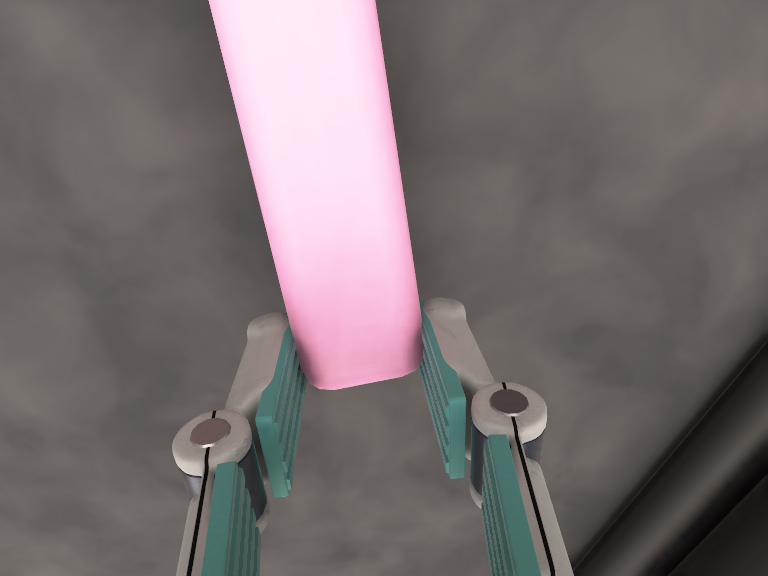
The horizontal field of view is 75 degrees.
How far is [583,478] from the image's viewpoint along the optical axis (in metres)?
0.245

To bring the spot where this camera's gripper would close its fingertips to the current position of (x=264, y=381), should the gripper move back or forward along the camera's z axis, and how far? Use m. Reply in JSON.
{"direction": "back", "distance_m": 0.022}

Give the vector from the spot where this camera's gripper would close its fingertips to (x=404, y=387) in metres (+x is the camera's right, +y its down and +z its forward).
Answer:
(0.015, 0.020, 0.076)

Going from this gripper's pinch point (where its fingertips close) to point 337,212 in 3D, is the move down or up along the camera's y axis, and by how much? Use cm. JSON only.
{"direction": "up", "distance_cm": 4.0}

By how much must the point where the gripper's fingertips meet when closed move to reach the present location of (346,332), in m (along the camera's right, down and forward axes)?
(-0.003, -0.011, -0.009)

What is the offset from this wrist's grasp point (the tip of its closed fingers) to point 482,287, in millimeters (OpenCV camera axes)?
(44, -22, 57)

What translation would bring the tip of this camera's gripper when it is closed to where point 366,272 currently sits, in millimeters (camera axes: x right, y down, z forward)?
(2, -26, -14)

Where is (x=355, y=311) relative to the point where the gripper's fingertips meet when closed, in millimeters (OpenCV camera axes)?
(-1, -16, -10)

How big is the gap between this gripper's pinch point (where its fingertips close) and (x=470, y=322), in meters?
0.076

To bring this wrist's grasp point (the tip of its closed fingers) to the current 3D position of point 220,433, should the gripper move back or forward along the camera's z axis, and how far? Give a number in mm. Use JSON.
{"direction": "back", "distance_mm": 37}

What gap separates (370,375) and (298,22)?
84 millimetres

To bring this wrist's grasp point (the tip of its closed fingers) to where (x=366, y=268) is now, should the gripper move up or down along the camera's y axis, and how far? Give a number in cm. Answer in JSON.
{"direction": "up", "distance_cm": 2.7}

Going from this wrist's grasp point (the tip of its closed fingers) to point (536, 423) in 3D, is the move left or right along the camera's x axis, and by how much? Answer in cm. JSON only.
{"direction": "right", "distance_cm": 3.5}

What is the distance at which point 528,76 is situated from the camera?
0.157 m

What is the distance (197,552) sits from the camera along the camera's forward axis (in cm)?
7.7

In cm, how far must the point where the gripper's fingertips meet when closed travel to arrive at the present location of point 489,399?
4.3

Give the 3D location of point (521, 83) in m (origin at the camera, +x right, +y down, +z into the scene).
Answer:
(0.044, -0.065, 0.158)

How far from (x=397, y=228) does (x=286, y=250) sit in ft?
0.089

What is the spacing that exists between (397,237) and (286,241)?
0.087ft

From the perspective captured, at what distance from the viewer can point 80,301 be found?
7.12 inches
